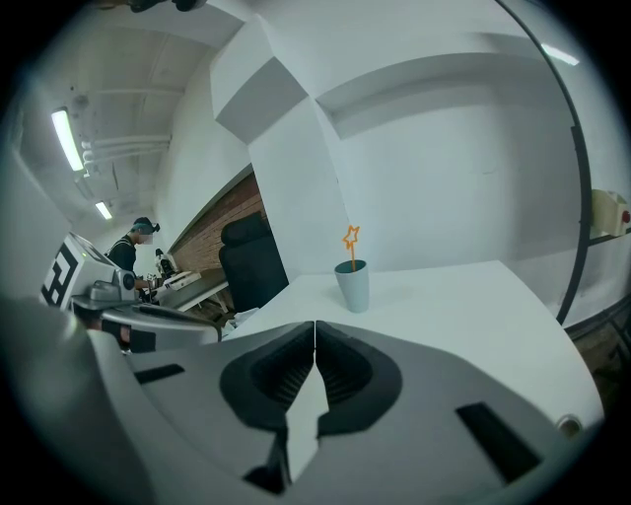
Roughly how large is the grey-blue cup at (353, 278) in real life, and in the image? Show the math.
Actual size ≈ 13.0 cm
Endpoints: (348, 260), (363, 310)
Size in the image = √((363 − 348)² + (310 − 260)²) = 52 px
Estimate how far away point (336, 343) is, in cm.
7.4
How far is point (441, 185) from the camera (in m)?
0.451
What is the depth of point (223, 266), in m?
0.917
